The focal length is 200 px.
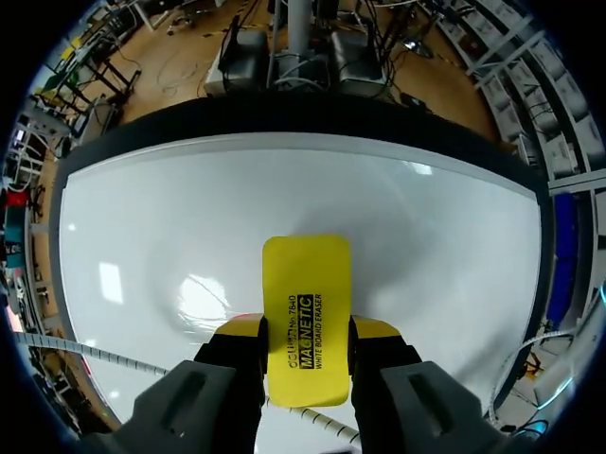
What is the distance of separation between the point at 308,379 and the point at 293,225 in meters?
0.108

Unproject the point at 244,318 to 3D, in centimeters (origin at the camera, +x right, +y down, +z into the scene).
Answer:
(-3.2, 4.4, 9.1)

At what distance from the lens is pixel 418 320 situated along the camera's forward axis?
0.156 meters

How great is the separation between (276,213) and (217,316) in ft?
0.333

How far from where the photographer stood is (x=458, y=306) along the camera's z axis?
0.522 ft

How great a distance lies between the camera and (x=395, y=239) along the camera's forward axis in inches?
6.18

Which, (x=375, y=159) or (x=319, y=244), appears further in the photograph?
(x=375, y=159)

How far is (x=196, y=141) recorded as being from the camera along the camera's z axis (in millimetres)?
151

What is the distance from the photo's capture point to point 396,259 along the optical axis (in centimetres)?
15.6

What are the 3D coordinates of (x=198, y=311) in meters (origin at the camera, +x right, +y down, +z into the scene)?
(-0.096, 0.070, 0.145)

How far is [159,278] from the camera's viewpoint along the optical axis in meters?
0.144

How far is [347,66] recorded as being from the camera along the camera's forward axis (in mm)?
622

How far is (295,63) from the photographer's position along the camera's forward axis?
24.85 inches

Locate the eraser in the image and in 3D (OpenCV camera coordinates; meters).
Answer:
(305,285), at (-0.001, 0.026, 0.094)

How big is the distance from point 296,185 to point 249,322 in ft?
0.348

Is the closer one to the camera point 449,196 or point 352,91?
point 449,196

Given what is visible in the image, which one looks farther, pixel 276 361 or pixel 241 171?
pixel 241 171

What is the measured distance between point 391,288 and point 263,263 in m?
0.115
